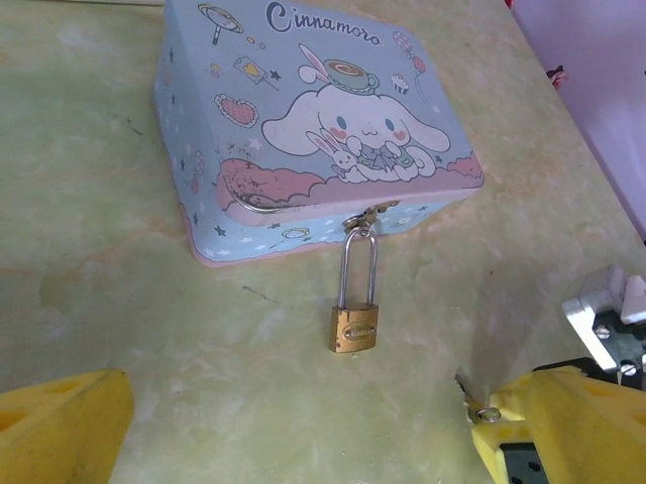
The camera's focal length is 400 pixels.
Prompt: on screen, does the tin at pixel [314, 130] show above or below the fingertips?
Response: Above.

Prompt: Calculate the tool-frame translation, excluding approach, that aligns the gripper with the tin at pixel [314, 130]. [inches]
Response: Left: 0.3 in, then up: 1.0 in.

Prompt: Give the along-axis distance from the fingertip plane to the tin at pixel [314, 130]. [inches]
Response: 5.0 in.

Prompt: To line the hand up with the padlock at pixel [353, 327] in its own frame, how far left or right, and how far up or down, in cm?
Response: Right: 1.4 cm, then down: 8.2 cm.

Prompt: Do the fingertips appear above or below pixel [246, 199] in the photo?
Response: Below.

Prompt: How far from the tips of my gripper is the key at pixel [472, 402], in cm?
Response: 22.0 cm.

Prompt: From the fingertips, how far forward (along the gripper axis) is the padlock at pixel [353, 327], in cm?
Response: 10.7 cm.

